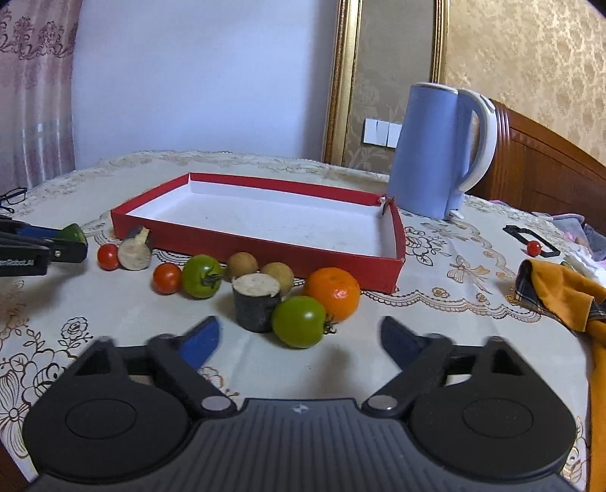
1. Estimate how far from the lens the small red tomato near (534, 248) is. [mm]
~355 mm
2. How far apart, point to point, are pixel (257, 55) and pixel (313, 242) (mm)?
~947 mm
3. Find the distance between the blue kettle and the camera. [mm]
~411 mm
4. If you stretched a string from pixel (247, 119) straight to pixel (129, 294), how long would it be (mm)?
~967 mm
